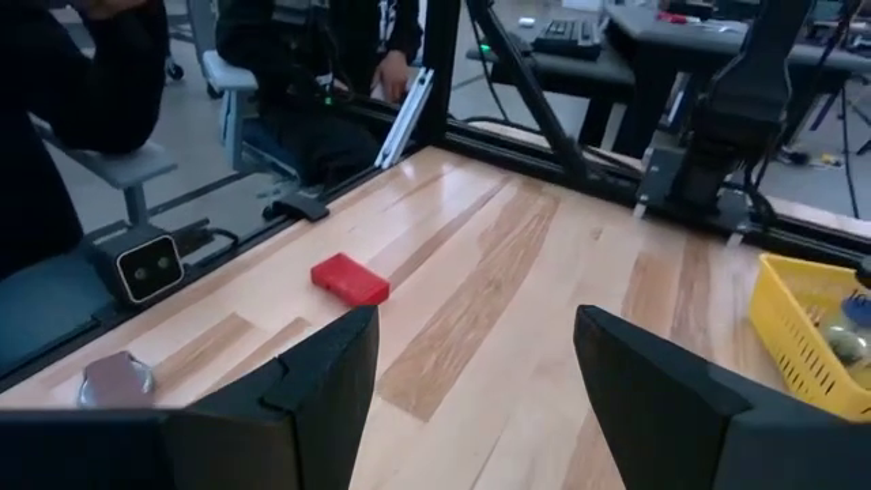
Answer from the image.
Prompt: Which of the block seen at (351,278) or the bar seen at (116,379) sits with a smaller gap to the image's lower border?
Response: The bar

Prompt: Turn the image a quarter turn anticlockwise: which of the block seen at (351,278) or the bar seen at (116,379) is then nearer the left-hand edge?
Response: The block

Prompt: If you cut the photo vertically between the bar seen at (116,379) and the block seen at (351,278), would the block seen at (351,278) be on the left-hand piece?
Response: No

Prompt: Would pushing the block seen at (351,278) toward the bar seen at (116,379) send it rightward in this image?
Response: No

